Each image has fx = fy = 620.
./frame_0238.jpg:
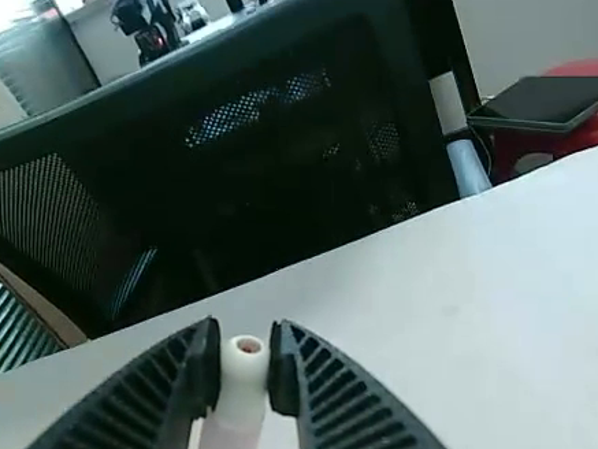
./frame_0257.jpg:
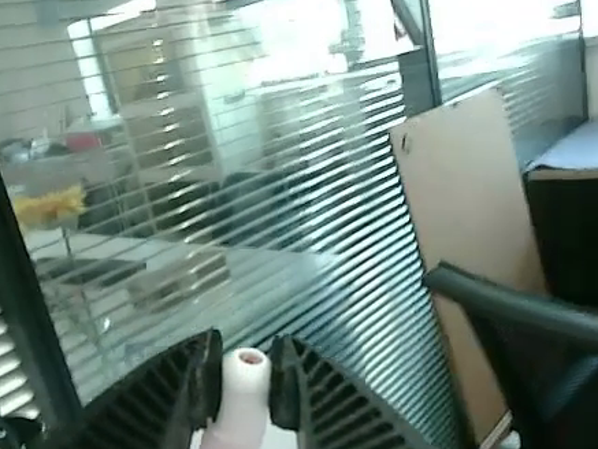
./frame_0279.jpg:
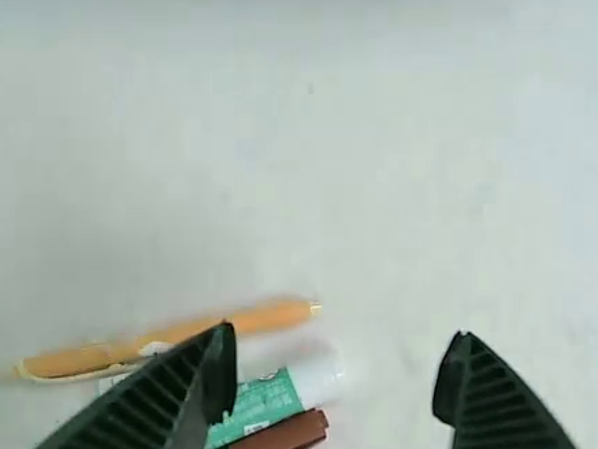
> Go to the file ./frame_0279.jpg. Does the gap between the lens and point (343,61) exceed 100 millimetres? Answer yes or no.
yes
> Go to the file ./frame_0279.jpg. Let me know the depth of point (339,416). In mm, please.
approx. 259 millimetres
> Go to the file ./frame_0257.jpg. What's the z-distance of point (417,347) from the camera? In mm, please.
approx. 1303 millimetres
